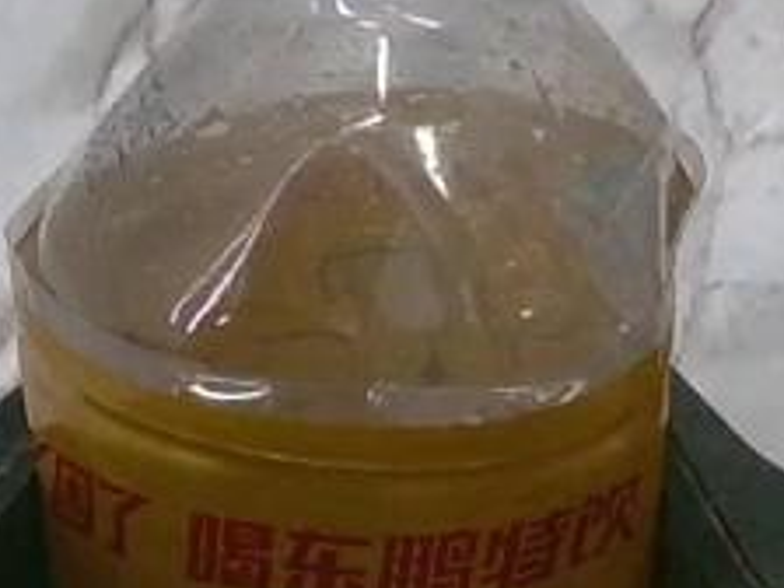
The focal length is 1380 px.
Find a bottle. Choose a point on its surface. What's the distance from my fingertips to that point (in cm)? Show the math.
Where the fingertips would meet: pixel (369, 373), depth ≈ 14.9 cm
Bottle: pixel (344, 271), depth ≈ 9.1 cm
Forward = object depth − fingertip depth = 9.1 − 14.9 = -5.8 cm
Right of the fingertips ≈ 0.1 cm
Down from the fingertips ≈ -1.4 cm
Straight-line distance = √(forward² + right² + down²) = √((-5.8)² + 0.1² + (-1.4)²) = 6.0 cm
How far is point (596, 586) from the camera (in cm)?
9.9
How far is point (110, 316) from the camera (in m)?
0.10
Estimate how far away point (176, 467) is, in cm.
9.1
